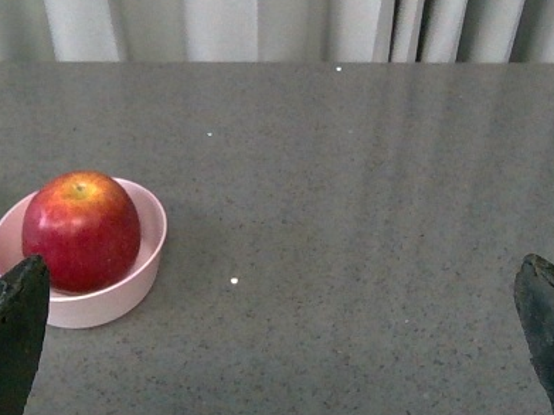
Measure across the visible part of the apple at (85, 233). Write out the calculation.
Real span ≈ 8.0 cm
Opposite edges: (42, 188), (125, 275)
Span in pixels = sqrt((125 - 42)^2 + (275 - 188)^2) = 120 px
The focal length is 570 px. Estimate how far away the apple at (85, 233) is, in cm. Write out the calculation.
Distance from the camera = focal length * real span / span in pixels = 570 * 8.0 / 120 = 38.0 cm
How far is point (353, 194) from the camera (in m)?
0.49
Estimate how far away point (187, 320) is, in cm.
37.8
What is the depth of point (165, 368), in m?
0.35
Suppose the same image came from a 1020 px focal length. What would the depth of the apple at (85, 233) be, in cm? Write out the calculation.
Distance from the camera = focal length * real span / span in pixels = 1020 * 8.0 / 120 = 68.0 cm
